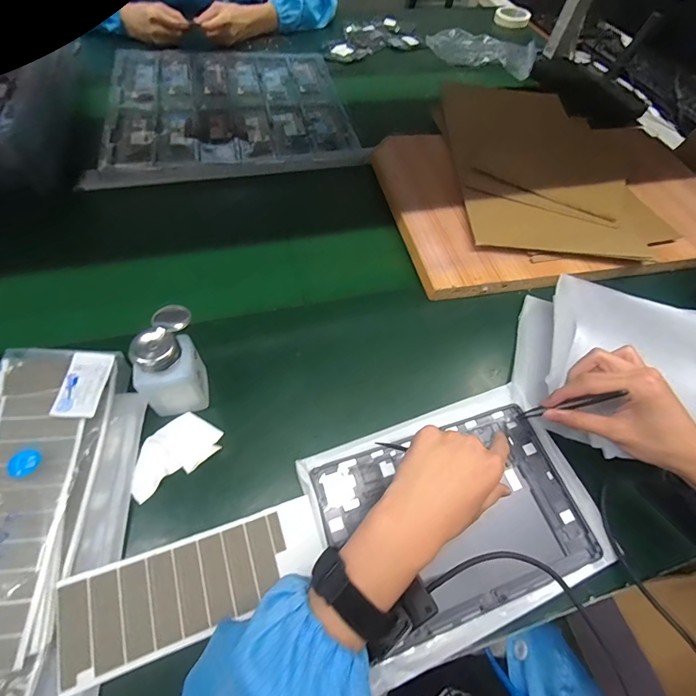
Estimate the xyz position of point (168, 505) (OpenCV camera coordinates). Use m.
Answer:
(-0.175, 0.153, 0.362)

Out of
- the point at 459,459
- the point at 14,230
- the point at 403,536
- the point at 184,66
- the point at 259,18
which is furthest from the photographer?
the point at 259,18

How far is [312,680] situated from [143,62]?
1.056 m

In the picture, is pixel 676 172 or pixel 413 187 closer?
pixel 413 187

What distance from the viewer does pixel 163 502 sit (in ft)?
1.188

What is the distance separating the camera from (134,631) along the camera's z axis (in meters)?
0.311

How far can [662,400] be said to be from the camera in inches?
13.15

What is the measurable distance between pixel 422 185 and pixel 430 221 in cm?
9.4

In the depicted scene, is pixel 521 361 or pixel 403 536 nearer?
pixel 403 536

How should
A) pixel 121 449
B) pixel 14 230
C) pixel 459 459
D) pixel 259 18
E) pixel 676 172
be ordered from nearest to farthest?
pixel 459 459 → pixel 121 449 → pixel 14 230 → pixel 676 172 → pixel 259 18

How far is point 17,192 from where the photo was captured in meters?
0.567

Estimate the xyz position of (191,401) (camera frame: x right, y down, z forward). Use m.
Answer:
(-0.161, 0.055, 0.383)

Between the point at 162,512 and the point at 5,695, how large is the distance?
5.73 inches

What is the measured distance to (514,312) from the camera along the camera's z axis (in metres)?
0.525

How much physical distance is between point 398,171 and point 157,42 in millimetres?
683

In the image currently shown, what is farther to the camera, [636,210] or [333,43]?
[333,43]

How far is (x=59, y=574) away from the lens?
12.35 inches

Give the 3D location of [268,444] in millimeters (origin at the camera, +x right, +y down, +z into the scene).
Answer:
(-87, 105, 407)

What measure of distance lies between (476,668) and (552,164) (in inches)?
32.90

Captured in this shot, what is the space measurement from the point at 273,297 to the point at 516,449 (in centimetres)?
35.9

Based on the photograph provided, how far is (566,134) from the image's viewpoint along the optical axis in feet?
2.427

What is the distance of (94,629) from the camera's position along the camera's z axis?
304 mm

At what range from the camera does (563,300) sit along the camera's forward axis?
0.457 m
